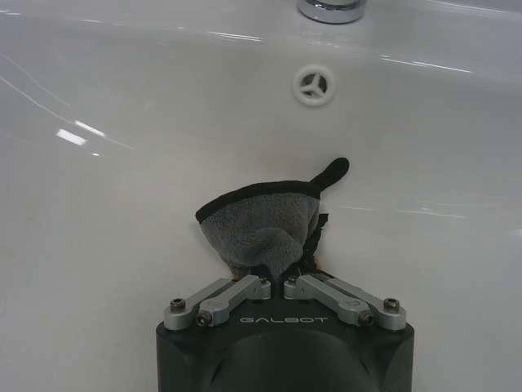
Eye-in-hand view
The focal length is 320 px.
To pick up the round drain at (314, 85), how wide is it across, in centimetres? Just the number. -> 2.7
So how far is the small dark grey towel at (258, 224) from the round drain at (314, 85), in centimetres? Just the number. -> 9.9
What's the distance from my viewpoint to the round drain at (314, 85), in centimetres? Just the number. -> 21.0
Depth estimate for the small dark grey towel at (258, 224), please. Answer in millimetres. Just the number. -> 196
